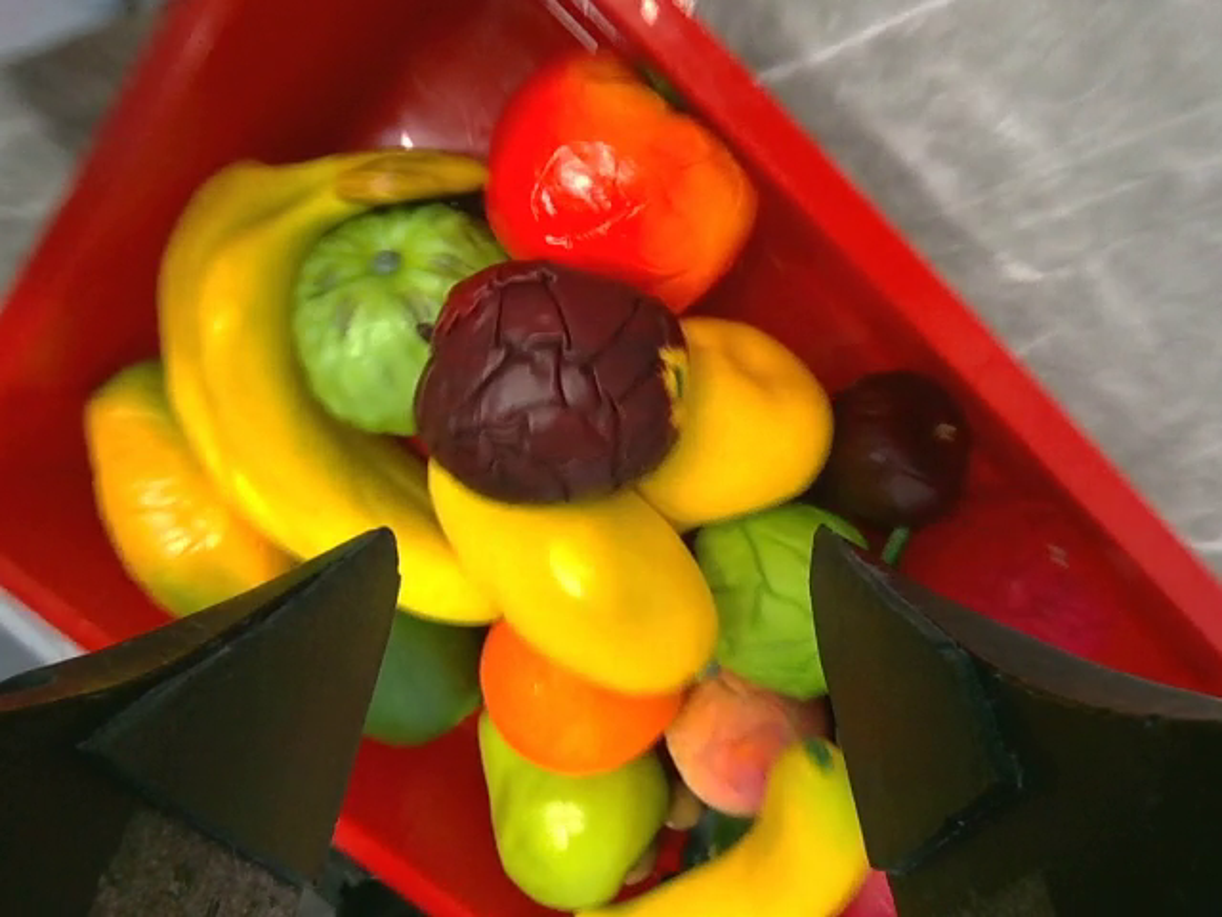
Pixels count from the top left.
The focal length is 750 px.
Q1. Between the dark red fruit at <548, 383> and the yellow banana at <316, 482>, which is nearer the lens?
A1. the dark red fruit

Q2. Planning a pinch grasp: is the dark red fruit at <548, 383> narrower than the 3.3 centimetres finger gap? Reply YES or NO.
A2. NO

Q3. From where this photo was taken, how far away is the red tray? Give it in centimetres. A rough figure will do. Don't use digits.
A3. twenty-two centimetres

